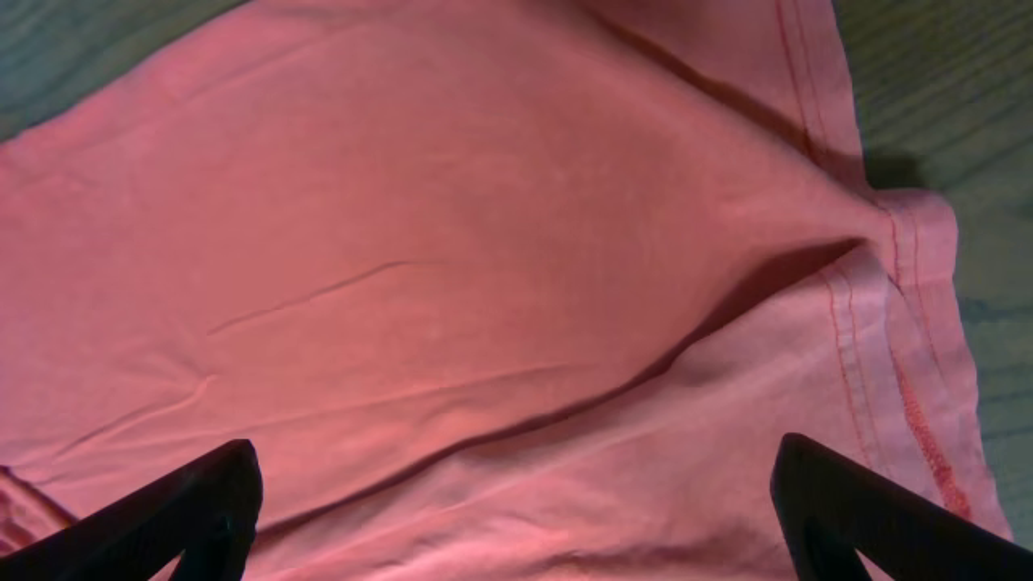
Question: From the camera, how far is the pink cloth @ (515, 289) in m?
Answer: 0.236 m

